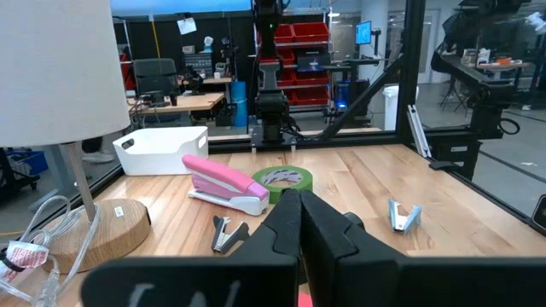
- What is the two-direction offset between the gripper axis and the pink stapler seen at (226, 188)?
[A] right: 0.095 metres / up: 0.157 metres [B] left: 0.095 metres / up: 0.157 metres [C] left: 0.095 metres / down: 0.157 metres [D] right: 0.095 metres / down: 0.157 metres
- [C] left: 0.095 metres / down: 0.157 metres
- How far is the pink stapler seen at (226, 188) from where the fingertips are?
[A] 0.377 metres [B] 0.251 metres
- [A] 0.377 metres
